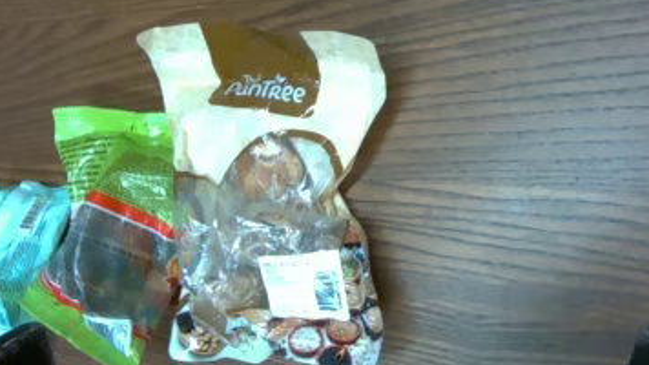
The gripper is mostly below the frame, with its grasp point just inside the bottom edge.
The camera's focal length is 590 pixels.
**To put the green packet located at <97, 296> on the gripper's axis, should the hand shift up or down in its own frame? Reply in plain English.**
To aim directly at the green packet located at <97, 296>, the end effector must shift, in its own frame, down.

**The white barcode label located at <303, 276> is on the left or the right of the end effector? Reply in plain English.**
To grasp the white barcode label located at <303, 276>, the jaws have to slide left.

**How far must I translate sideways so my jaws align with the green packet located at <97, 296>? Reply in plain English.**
The left-right offset of the green packet located at <97, 296> with respect to the end effector is 15.2 centimeters left.

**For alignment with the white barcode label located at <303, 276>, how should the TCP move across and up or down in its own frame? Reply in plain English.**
In the gripper's frame, pointing the fingers straight at the white barcode label located at <303, 276> calls for a shift of 2.0 centimeters left and 13.9 centimeters down.

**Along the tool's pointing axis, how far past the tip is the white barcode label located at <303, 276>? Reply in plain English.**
The approach-axis offset between the TCP and the white barcode label located at <303, 276> is 20.1 centimeters.

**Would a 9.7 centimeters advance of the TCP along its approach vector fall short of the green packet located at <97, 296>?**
Yes.

